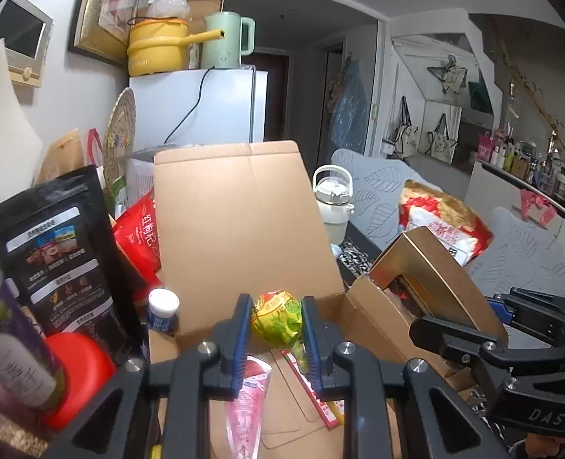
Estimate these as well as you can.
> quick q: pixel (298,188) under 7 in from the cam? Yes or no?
No.
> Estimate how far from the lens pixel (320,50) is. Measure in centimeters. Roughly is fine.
Depth: 248 cm.
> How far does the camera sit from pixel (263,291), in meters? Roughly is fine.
I'd say 0.29 m.
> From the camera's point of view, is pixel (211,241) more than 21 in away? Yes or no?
No.
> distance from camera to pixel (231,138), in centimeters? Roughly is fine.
About 84 cm from the camera.
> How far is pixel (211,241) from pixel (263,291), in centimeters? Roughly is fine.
My estimate is 9 cm.
